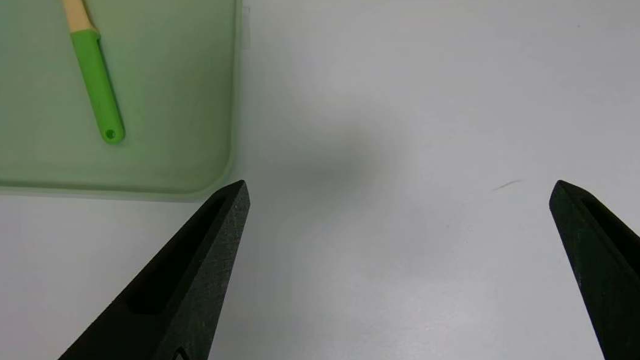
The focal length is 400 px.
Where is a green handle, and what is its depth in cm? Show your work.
Location: (87, 36)
Edge pixels: (83, 30), (116, 143)
Size in pixels = √((116 − 83)² + (143 − 30)²) = 118 px
True size ≈ 7.8 cm
Depth = focal length × true size / size in pixels = 400 × 7.8 / 118 = 26.4 cm
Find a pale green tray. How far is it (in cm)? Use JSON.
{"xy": [168, 29], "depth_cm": 28.0}
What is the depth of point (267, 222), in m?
0.29
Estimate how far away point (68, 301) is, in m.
0.28
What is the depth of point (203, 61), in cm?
28.2
